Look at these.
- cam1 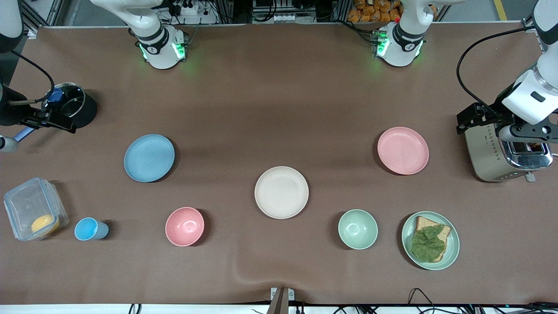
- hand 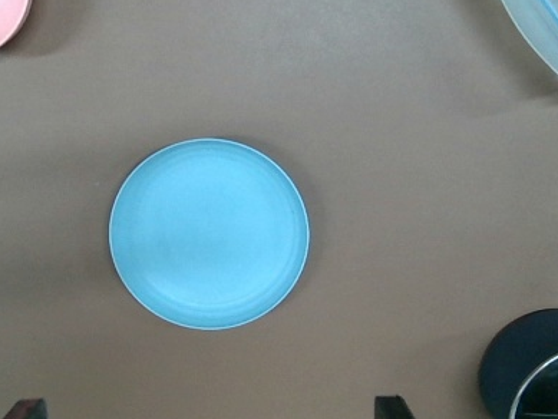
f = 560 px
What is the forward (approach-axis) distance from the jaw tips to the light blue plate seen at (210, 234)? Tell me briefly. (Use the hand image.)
About 41.6cm.
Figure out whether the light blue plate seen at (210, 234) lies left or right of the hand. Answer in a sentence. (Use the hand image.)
I'm going with left.
